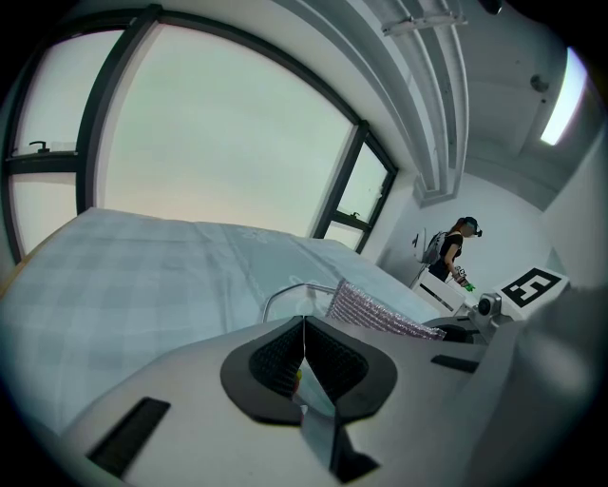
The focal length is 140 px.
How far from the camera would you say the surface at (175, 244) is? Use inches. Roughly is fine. Somewhere near 13 in.
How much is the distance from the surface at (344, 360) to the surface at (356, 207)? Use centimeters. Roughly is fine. 165 cm
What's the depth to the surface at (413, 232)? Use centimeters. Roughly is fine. About 205 cm.
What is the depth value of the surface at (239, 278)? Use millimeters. 316 mm, roughly.
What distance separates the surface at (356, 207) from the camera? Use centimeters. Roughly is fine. Roughly 154 cm.
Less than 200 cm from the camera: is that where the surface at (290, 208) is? Yes.
